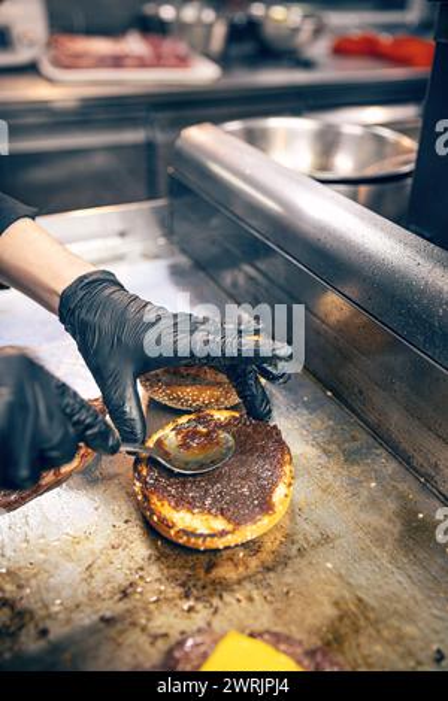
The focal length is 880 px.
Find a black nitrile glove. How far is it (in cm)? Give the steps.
Location: (173, 342)
Edge pixels: (60, 318), (281, 378)
Size in pixels = sqrt((281 - 60)^2 + (378 - 318)^2) = 229 px
Physical size: about 18.4 cm
Depth = focal length * physical size / size in pixels = 880 * 18.4 / 229 = 70.7 cm
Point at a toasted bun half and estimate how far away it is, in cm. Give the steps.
Location: (221, 488)
Edge pixels: (147, 516), (290, 457)
Size in pixels = sqrt((290 - 147)^2 + (516 - 457)^2) = 155 px
Physical size: about 11.5 cm
Depth = focal length * physical size / size in pixels = 880 * 11.5 / 155 = 65.3 cm
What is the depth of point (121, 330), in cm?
71.3
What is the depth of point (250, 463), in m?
0.674
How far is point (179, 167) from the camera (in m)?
0.957
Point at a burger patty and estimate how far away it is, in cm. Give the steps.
Location: (277, 640)
Edge pixels: (168, 651), (338, 662)
Size in pixels = sqrt((338 - 168)^2 + (662 - 651)^2) = 170 px
Physical size: about 10.9 cm
Depth = focal length * physical size / size in pixels = 880 * 10.9 / 170 = 56.4 cm
